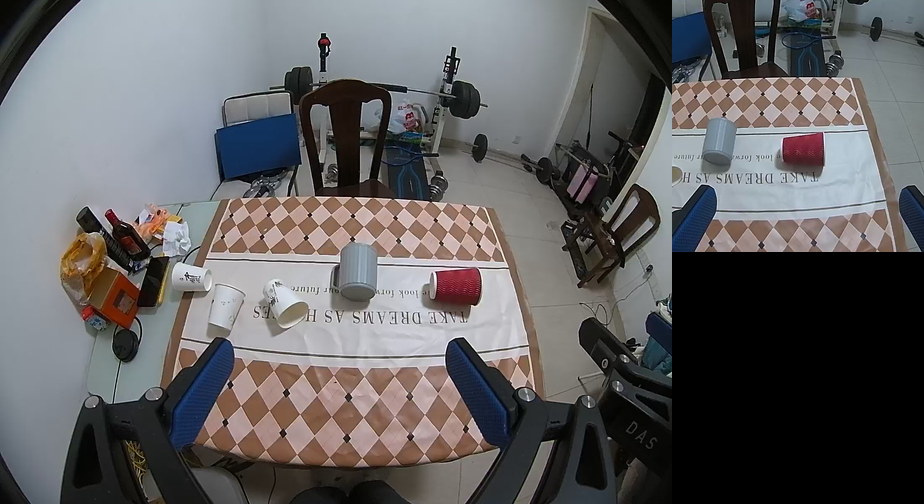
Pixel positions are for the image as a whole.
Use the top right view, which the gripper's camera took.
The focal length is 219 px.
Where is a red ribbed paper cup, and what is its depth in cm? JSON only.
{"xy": [804, 150], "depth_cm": 51.9}
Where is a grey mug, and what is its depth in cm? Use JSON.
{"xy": [718, 141], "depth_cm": 49.8}
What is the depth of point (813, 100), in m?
0.707
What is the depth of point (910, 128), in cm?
162.5
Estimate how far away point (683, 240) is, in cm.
7.0
